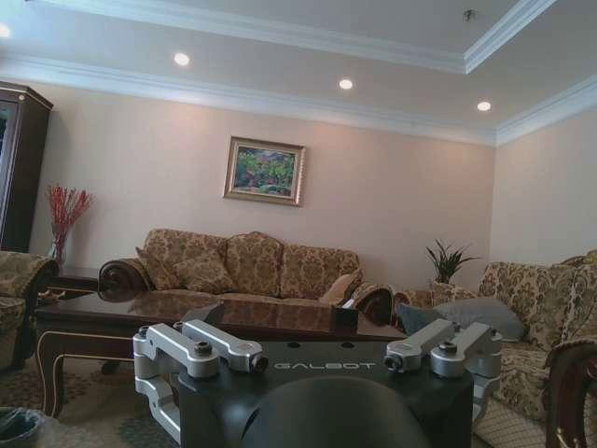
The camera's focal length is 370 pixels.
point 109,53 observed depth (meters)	3.3
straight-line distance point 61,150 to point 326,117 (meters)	2.7
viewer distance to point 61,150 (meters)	3.6
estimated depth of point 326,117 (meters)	3.9
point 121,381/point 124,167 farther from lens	point 124,167
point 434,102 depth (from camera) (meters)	3.6
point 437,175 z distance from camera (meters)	4.0
